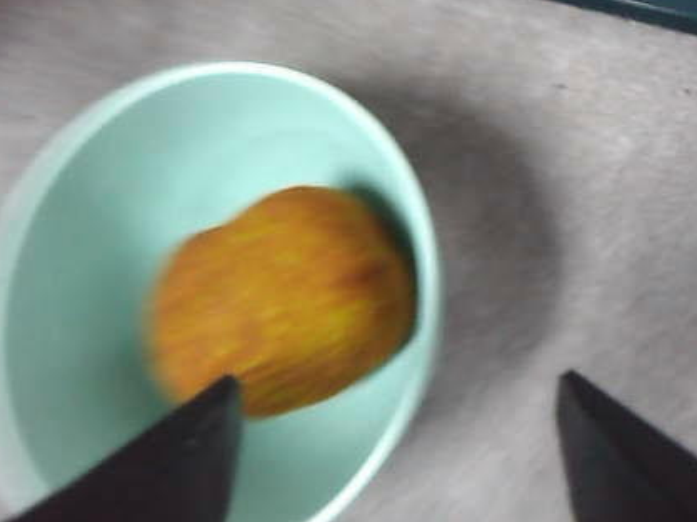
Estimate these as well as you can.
Operator: Judge whether the bowl at x=67, y=272 lies more than 500 mm away from the camera.
A: No
B: Yes
Robot: A
Operator: What's the range from the camera to the golden oval fruit at x=285, y=301?
A: 182 mm
B: 335 mm
Robot: A
Operator: camera-to-spot at x=416, y=42 minus camera-to-spot at x=374, y=247?
A: 42 mm
B: 63 mm
Robot: A
Operator: Compute the norm of the vector from the spot at x=529, y=271 to the golden oval fruit at x=285, y=301.
A: 71 mm
B: 39 mm
Robot: A
